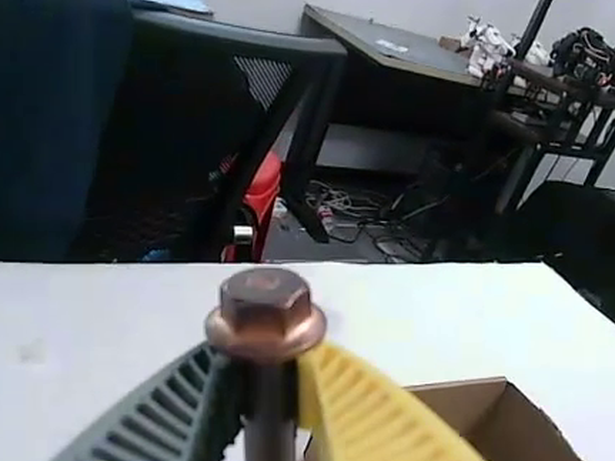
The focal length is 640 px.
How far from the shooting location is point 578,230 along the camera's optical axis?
194.3 cm

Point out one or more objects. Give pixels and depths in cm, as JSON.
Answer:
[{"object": "bolt", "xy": [267, 320], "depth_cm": 11.4}]

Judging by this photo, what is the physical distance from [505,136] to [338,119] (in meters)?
0.635

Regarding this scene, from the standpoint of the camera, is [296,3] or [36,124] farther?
[296,3]

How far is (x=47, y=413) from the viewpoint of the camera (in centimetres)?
42.6

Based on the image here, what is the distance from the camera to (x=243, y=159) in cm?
88.4

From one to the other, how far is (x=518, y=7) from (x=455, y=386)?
257.8 cm

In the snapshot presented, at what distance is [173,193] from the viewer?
2.822 ft

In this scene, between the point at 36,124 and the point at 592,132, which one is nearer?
the point at 36,124

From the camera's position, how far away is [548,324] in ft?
2.429

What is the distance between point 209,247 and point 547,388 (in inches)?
21.29

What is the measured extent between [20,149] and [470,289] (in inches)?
19.97

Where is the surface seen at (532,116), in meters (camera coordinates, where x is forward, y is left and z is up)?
(2.159, -0.754, 0.382)

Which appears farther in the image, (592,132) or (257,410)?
(592,132)

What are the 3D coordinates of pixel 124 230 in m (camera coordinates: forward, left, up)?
(0.884, 0.251, 0.000)

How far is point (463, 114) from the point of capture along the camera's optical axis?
2.612 m

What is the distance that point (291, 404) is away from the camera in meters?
0.120

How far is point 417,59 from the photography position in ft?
7.045
